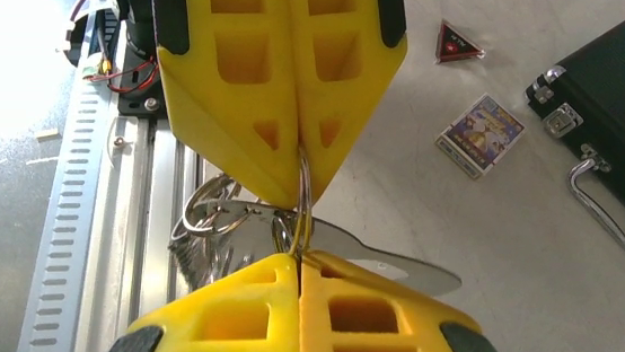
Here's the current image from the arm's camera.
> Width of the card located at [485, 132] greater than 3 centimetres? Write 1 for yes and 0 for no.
1
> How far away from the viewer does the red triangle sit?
About 54.8 centimetres.
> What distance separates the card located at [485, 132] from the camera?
The camera is 47.3 centimetres from the card located at [485, 132].
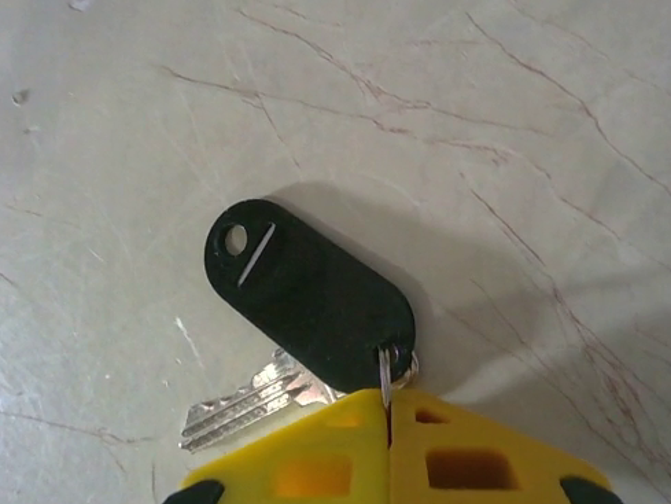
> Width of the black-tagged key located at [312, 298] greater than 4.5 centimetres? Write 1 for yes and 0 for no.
0
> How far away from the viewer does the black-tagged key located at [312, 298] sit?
About 10.2 centimetres.
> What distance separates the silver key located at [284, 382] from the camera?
The camera is 10.5 centimetres from the silver key located at [284, 382].
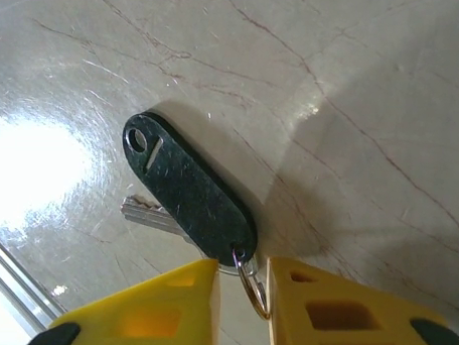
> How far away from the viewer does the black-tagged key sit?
About 10.0 centimetres.
